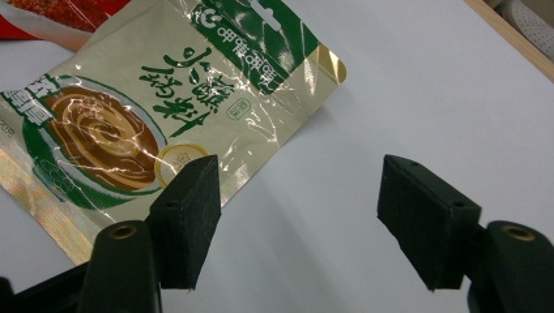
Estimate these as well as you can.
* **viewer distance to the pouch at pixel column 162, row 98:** 6 in
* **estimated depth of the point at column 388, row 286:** 6 in
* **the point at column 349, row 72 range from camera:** 9 in
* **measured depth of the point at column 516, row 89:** 11 in
